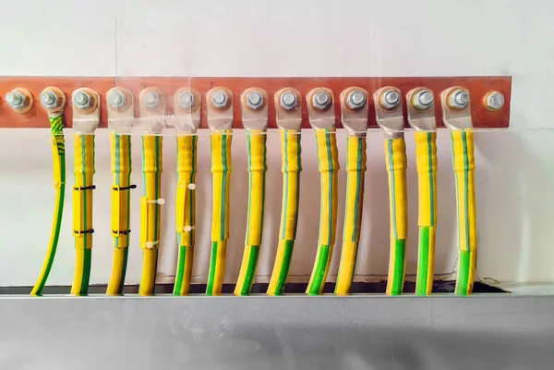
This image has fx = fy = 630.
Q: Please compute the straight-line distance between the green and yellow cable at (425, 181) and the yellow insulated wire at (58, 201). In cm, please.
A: 63.6
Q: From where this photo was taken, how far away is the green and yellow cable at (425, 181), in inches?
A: 43.2
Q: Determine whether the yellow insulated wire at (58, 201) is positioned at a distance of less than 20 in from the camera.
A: No.
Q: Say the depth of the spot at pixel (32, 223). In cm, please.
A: 124.3
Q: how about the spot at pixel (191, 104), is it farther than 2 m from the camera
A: No.
